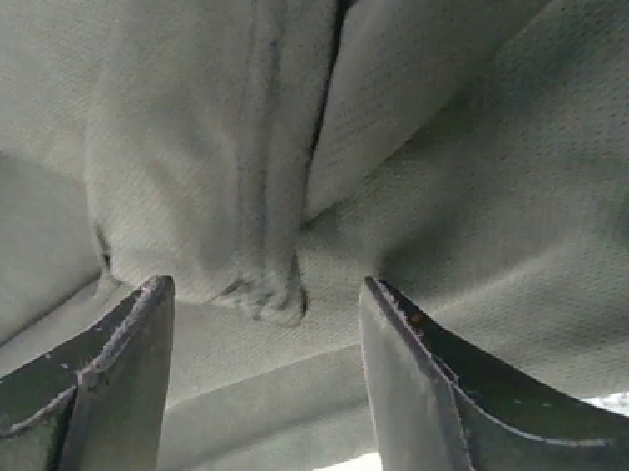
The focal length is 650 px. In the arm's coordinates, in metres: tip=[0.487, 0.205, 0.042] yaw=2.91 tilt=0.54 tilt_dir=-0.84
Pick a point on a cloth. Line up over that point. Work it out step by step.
Cloth: at (268, 54)
Going straight down, the gripper lands at: (292, 255)
Gap right in the picture ~ -0.008 m
Gap up in the picture ~ 0.048 m
Picture right, in the arm's axes = (cos(yaw), sin(yaw)) = (cos(2.91), sin(2.91)) = (-0.973, 0.230)
Picture up, in the arm's axes = (-sin(yaw), cos(yaw)) = (-0.230, -0.973)
Move = gap right * picture right + gap up * picture up = -0.008 * (-0.973, 0.230) + 0.048 * (-0.230, -0.973) = (-0.003, -0.049) m
Target = tip + move = (0.487, 0.205) + (-0.003, -0.049) = (0.484, 0.156) m
Distance to move = sqrt((-0.003)**2 + (-0.049)**2) = 0.049 m
Lined up before moving (within 0.02 m)? 0.049 >= 0.02, so no
